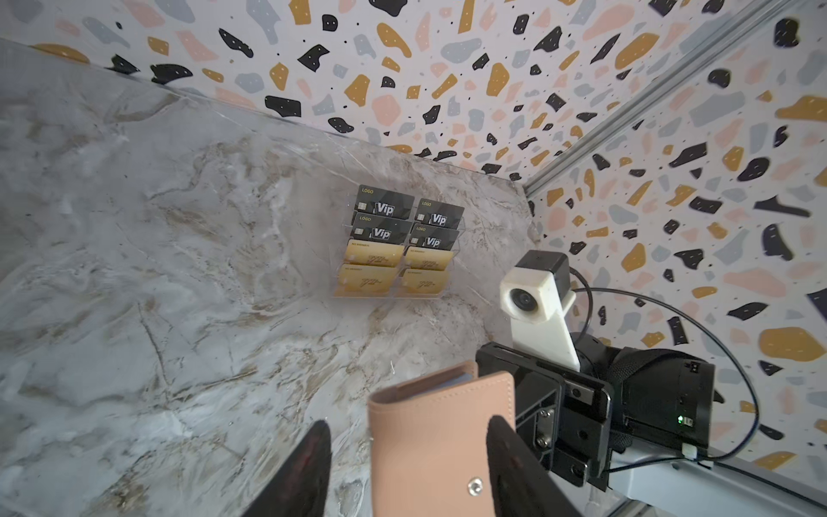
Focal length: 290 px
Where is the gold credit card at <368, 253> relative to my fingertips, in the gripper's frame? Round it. Left: 5 centimetres, then down: 8 centimetres, then forward: 32 centimetres
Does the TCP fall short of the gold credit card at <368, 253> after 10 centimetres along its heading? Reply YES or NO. YES
